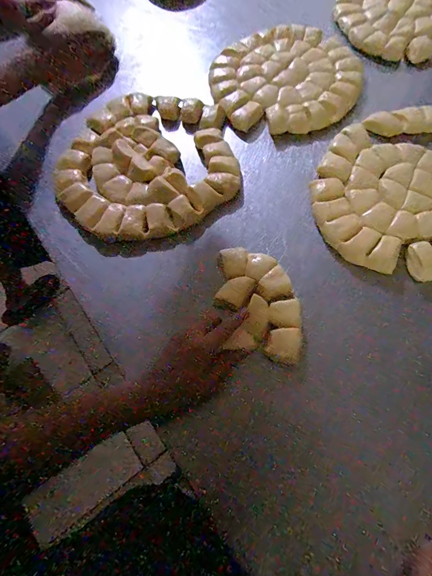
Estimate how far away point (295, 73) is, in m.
0.56
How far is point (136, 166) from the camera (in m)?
0.49
